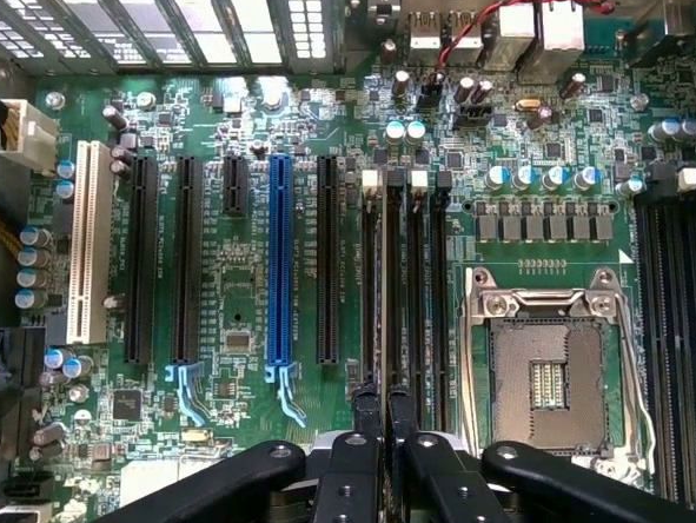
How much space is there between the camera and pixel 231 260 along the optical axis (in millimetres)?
205

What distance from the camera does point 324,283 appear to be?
0.196 m

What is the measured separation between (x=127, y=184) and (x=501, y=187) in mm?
168

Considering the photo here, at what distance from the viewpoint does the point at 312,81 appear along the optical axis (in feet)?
0.708

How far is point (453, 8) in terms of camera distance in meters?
0.201

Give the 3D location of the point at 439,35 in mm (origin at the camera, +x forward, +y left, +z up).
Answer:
(204, -40, 98)

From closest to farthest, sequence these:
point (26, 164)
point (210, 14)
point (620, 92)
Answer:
point (210, 14) → point (26, 164) → point (620, 92)

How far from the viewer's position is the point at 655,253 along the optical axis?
0.673 feet

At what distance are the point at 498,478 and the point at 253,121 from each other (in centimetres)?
17.7

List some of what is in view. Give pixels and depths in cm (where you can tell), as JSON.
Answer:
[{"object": "shared motherboard", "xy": [226, 293], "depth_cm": 20.3}, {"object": "empty silver processor socket", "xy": [551, 382], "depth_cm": 19.9}, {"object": "white latches", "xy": [371, 180], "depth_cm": 19.2}, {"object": "ram", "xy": [383, 293]}]

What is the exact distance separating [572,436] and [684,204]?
114 millimetres

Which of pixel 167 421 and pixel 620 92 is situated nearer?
pixel 167 421

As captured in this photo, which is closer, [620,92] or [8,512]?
[8,512]

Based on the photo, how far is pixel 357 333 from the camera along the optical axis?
7.93 inches

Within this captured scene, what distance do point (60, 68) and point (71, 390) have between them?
14.4 cm

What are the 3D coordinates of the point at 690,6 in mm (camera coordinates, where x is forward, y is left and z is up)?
(200, -146, 108)

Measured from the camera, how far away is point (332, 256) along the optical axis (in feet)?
0.640

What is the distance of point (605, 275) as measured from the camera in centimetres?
20.6
